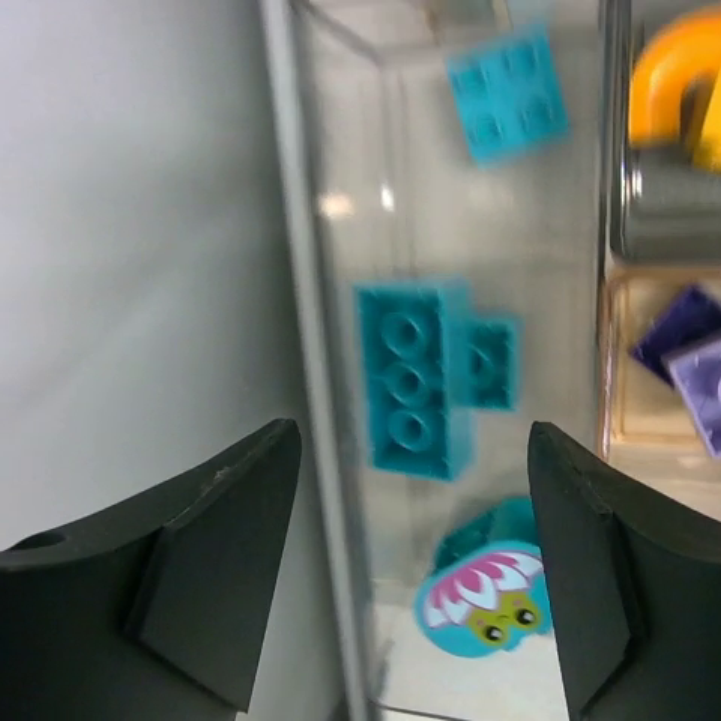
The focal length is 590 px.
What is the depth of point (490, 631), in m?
0.22
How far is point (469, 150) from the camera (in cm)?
20.5
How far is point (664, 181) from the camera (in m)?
0.19
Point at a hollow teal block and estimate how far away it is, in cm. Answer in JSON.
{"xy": [505, 83], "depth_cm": 17.8}
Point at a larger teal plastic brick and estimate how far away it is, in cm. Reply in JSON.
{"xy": [415, 331], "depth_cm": 18.9}
